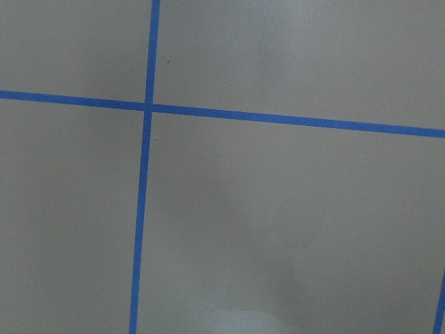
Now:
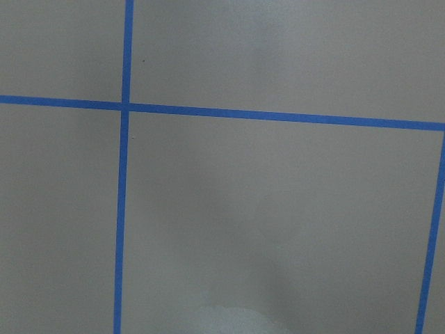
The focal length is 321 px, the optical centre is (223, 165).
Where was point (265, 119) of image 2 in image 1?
[288, 123]
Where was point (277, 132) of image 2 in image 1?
[300, 137]
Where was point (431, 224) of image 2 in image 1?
out of view
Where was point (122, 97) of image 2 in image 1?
[146, 97]
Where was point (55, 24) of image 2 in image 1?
[80, 22]
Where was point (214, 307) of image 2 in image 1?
[230, 310]
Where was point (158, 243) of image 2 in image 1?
[176, 244]
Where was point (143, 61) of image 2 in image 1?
[168, 62]
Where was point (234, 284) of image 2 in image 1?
[251, 288]
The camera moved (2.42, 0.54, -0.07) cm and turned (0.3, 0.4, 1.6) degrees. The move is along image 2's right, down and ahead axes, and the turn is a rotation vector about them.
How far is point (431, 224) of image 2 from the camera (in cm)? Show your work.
Same point in image 1: out of view, so can't triangulate
Depth ≈ 40.9 cm
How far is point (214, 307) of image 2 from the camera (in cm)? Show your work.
Same point in image 1: (230, 310)
Lens distortion: small
With the camera's turn undone = (230, 310) rotated by (-0.3, -0.4, -1.6) degrees = (232, 312)
Shift in x = 232 − 214 = 18 px
Pixels from centre = 232 − 223 = 9 px
Depth = (focal length × move right − pixels from centre × move ahead) / shift = (321 × 2.42 − 9 × (-0.07)) / 18 = (776.82 − (-0.63)) / 18 = 777.45 / 18 = 43.2 cm
